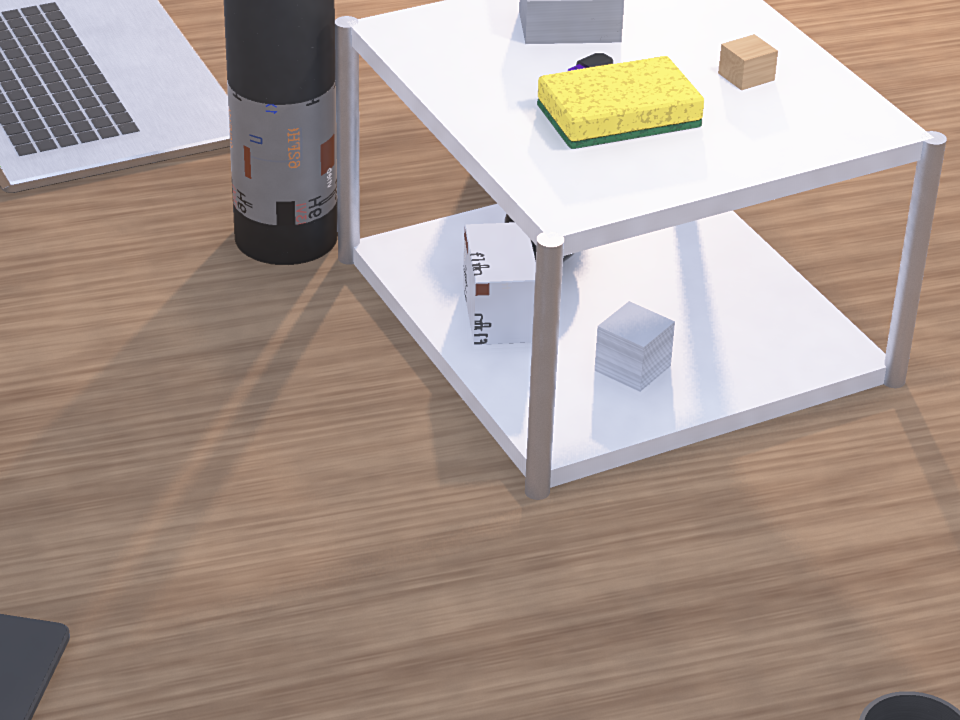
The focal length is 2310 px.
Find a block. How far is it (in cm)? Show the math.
Pixel: (748, 62)
Edge pixels: (718, 70), (777, 53)
Size in the image = √((777 − 718)² + (70 − 53)²) = 61 px
True size ≈ 4.6 cm
Distance = focal length × true size / size in the image = 2310 × 4.6 / 61 = 174.2 cm
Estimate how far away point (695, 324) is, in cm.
185.0
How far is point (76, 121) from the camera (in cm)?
208.6
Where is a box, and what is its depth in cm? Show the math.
Pixel: (499, 283)
Edge pixels: (499, 223), (499, 343)
Size in the image = 343 − 223 = 120 px
True size ≈ 10.0 cm
Distance = focal length × true size / size in the image = 2310 × 10.0 / 120 = 192.5 cm
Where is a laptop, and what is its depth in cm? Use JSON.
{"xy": [99, 91], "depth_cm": 212.8}
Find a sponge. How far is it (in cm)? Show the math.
Pixel: (620, 102)
Edge pixels: (544, 114), (696, 89)
Size in the image = √((696 − 544)² + (114 − 89)²) = 154 px
True size ≈ 11.3 cm
Distance = focal length × true size / size in the image = 2310 × 11.3 / 154 = 169.5 cm
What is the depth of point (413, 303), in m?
1.864
